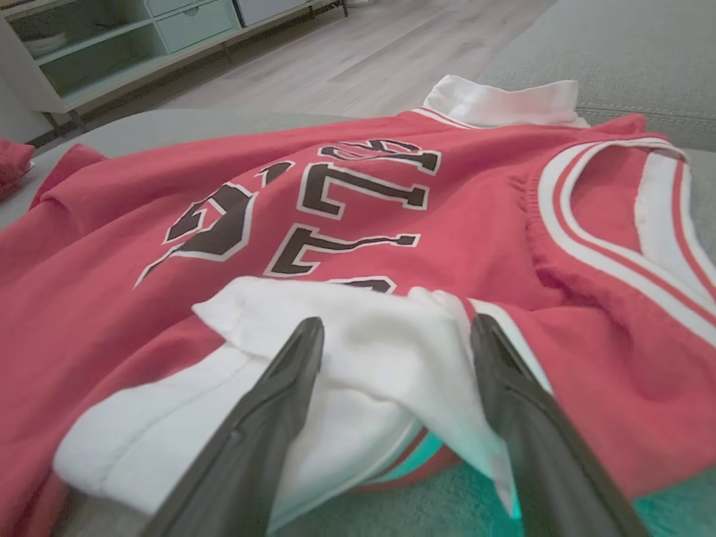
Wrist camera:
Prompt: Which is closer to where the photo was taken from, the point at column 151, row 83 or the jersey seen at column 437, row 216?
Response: The jersey seen at column 437, row 216.

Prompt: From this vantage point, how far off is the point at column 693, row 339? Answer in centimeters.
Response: 8.7 cm.

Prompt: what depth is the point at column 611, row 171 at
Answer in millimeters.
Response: 174 mm.

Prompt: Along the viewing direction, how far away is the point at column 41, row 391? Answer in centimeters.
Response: 13.4 cm.

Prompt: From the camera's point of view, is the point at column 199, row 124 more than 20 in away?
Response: No.

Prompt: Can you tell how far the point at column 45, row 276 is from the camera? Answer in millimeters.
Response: 201 mm.

